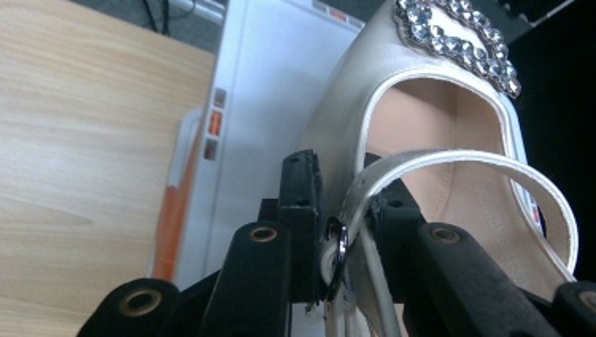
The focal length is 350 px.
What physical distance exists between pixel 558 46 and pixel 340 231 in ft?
4.427

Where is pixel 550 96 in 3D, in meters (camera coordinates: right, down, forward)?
(0.776, -0.222, 1.043)

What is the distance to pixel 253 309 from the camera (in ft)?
0.179

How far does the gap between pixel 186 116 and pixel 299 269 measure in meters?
0.274

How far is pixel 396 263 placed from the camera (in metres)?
0.080

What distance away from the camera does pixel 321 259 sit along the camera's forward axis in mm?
82

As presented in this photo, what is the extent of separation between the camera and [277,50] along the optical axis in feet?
0.613

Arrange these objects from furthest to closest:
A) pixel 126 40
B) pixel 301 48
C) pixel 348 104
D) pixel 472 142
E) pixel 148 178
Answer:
pixel 126 40, pixel 148 178, pixel 301 48, pixel 472 142, pixel 348 104

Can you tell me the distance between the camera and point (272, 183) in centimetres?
16.1

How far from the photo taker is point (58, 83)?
29.1 centimetres

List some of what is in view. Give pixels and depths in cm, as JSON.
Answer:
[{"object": "rhinestone buckle", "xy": [456, 30], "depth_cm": 17.0}]

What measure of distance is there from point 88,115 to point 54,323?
0.162 metres

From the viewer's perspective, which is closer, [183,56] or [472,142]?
[472,142]

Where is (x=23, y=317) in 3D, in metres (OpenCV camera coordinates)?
(-0.186, 0.100, 0.233)

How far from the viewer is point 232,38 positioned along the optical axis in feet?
0.576

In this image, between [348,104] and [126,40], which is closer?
[348,104]

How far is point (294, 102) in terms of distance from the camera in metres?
0.181

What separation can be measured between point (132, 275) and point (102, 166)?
0.093 meters
